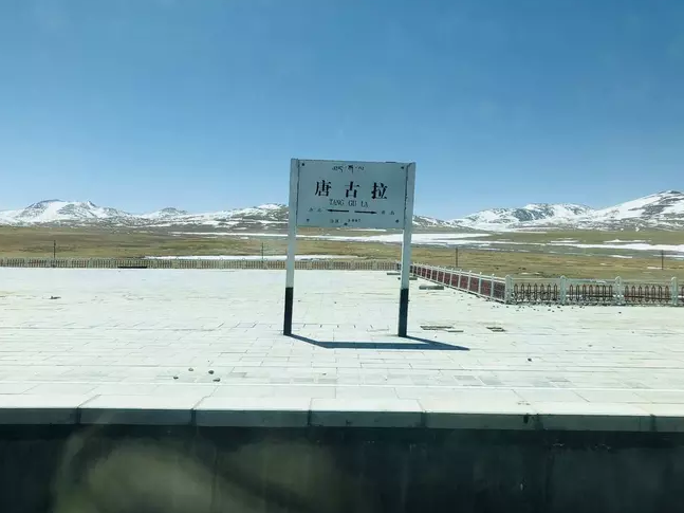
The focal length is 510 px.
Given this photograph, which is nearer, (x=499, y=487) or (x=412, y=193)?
(x=499, y=487)

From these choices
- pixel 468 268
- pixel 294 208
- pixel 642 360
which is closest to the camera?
pixel 642 360

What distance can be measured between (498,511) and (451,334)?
604 cm

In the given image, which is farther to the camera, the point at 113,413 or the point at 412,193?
the point at 412,193

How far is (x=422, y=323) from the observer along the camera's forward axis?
12.1 m

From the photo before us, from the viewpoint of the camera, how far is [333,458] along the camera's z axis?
180 inches

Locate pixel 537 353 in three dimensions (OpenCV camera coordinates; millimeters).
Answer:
(3245, 1614, 8510)

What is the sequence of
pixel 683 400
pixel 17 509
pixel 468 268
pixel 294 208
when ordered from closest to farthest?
pixel 17 509
pixel 683 400
pixel 294 208
pixel 468 268

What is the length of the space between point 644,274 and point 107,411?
4431cm

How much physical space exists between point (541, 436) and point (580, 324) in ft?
27.7

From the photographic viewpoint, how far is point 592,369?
7.31 metres

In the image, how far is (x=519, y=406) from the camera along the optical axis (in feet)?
16.0

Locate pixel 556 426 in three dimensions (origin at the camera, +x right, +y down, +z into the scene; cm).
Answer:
(196, 155, 468)

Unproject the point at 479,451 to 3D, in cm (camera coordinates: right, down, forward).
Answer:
(125, 176, 465)

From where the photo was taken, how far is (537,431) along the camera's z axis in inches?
184

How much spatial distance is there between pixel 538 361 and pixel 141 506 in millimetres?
5945

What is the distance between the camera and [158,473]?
4520 mm

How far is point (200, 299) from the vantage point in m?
16.0

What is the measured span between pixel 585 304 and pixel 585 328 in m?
5.56

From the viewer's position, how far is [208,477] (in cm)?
453

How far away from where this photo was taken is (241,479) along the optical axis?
454cm

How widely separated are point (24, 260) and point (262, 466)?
3358 centimetres
